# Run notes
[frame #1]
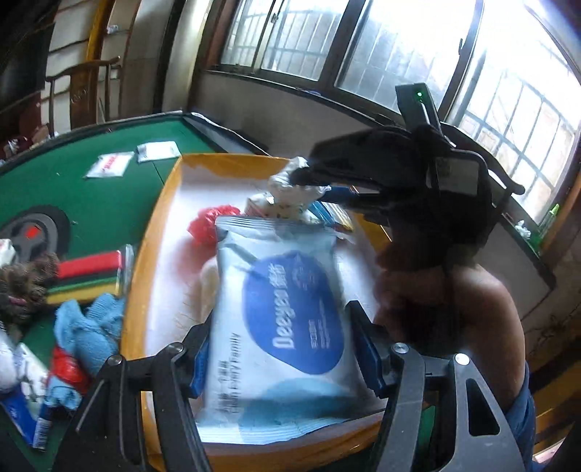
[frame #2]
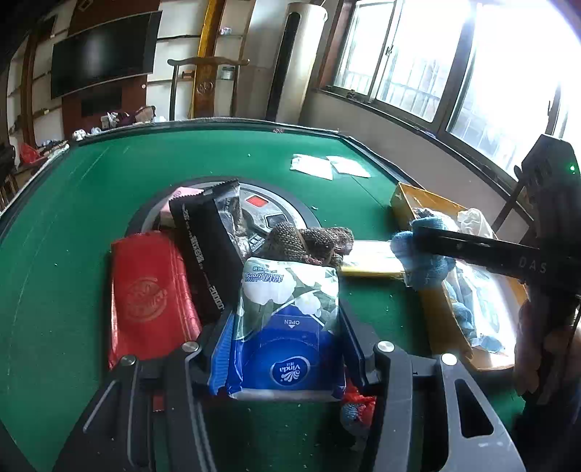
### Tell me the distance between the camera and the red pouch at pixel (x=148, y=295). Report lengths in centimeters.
around 13.2 cm

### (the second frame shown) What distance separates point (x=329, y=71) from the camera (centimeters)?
around 156.7 cm

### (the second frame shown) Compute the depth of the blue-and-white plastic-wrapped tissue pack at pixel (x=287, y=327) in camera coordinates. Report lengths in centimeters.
around 9.6 cm

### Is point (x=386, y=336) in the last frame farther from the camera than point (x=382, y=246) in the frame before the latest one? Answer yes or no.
no

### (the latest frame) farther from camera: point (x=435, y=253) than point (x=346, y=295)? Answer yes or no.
no

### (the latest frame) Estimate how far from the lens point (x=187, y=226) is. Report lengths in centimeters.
around 16.5 cm

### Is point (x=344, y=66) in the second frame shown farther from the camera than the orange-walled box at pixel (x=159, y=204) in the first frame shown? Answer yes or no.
yes

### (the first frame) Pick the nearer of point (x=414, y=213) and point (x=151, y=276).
point (x=414, y=213)

